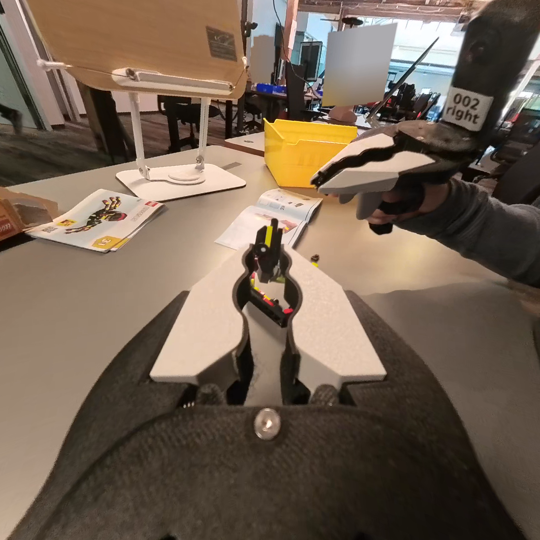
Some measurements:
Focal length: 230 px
**Let me know the depth of the point at (184, 60).**
Approximately 1.2 feet.

**Let me know the depth of the point at (78, 108).**
Approximately 11.6 feet.

**Let me know the depth of the point at (453, 49).**
Approximately 15.0 feet.

